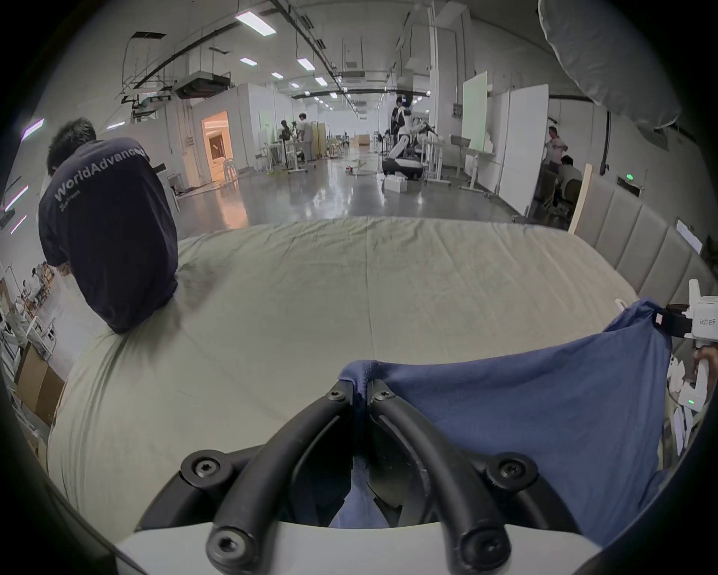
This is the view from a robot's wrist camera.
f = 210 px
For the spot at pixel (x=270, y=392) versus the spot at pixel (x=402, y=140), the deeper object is the spot at pixel (x=402, y=140).
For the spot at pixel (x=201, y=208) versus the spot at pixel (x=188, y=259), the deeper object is the spot at pixel (x=201, y=208).
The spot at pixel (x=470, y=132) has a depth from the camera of 2.74 m.
